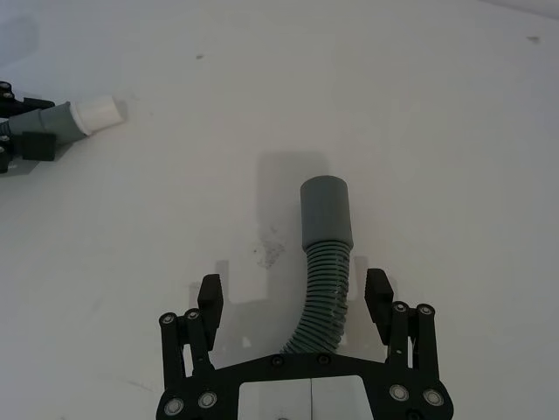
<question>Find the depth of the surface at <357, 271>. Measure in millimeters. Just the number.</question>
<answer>186</answer>
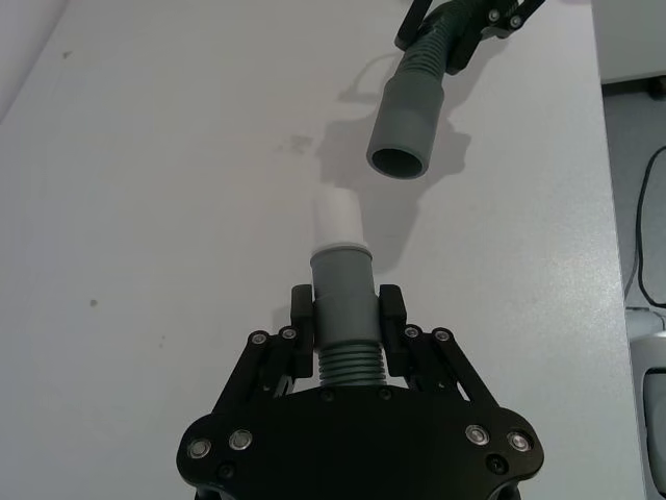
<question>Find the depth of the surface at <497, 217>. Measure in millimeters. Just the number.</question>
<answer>250</answer>
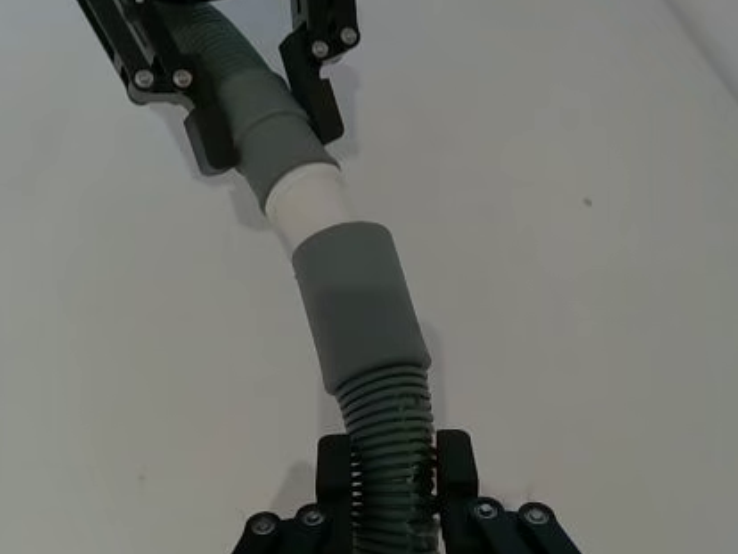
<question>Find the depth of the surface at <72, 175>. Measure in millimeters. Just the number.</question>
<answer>270</answer>
